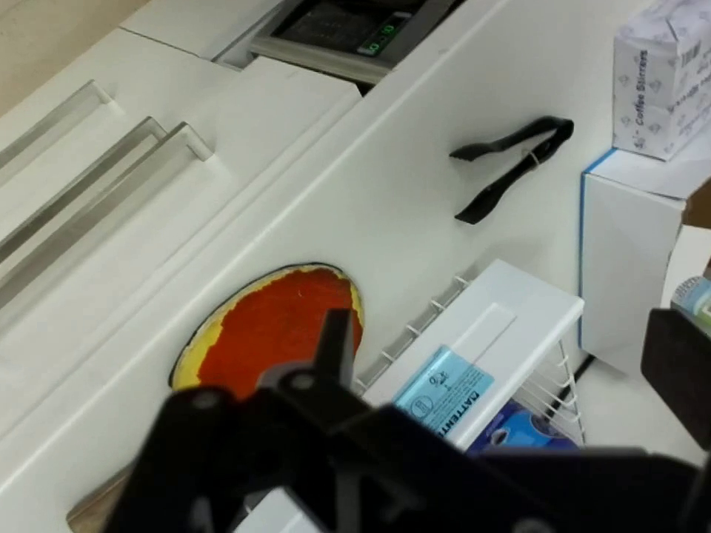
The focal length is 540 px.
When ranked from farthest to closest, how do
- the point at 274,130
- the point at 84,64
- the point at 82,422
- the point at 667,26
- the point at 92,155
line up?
the point at 84,64 > the point at 92,155 > the point at 667,26 > the point at 274,130 > the point at 82,422

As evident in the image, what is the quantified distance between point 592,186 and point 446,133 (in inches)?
10.68

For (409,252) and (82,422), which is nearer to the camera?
(82,422)

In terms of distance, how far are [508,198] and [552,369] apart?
0.21 m

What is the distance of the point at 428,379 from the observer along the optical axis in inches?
18.36

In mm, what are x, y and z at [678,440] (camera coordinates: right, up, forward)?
(464, -250, 749)

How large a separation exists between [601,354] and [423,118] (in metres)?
0.54

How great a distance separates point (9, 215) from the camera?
0.69 m

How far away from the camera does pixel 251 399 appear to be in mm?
119

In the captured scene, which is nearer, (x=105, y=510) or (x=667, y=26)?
(x=105, y=510)

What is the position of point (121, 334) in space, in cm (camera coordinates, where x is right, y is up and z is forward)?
(-16.2, -4.8, 39.0)

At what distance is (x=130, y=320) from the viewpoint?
39.6 cm

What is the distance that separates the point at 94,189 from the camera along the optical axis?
0.58m

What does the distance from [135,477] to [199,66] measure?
74.7 centimetres

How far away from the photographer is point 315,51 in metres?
0.67

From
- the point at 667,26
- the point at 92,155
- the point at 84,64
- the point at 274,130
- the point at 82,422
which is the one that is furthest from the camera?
the point at 84,64

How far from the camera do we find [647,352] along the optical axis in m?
0.15

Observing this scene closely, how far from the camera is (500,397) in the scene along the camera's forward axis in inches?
16.96

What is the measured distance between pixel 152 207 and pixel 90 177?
0.442ft

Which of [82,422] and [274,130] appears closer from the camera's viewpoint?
[82,422]

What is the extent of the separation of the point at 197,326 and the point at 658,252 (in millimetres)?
506

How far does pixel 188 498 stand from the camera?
0.277 feet

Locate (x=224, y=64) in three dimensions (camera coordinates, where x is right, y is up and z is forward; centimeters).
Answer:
(-17.7, 27.4, 75.3)
